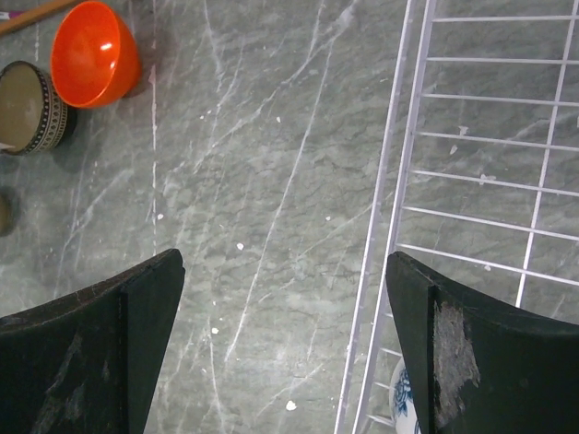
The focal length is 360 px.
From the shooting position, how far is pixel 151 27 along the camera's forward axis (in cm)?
42.2

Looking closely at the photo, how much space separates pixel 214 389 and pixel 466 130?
34.6cm

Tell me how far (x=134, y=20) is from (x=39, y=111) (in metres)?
0.155

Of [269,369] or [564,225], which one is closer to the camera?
[564,225]

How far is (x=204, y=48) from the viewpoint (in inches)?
15.29

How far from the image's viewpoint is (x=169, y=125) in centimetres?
40.9

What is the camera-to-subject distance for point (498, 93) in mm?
268

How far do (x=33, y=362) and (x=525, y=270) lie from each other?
286 mm

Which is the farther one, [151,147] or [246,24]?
[151,147]

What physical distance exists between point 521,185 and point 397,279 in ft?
0.618

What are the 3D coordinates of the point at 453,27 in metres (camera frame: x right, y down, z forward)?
(0.131, -0.152, 0.282)

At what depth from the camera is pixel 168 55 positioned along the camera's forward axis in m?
0.411

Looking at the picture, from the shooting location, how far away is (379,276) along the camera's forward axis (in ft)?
1.006

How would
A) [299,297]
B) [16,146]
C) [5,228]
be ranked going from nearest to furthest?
[299,297], [16,146], [5,228]

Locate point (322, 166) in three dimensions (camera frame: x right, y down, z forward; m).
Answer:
(0.030, -0.046, 0.330)

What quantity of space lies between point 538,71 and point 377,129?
123 mm

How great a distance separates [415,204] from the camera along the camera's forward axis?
0.294 metres

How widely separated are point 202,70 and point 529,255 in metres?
0.353

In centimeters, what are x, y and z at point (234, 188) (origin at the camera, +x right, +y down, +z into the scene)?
(-5.6, -2.9, 37.1)

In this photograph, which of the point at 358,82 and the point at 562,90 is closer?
the point at 562,90

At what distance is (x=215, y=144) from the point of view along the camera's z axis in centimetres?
38.2

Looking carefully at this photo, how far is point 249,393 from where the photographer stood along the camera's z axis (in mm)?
363

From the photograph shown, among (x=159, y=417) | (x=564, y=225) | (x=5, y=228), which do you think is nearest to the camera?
(x=564, y=225)
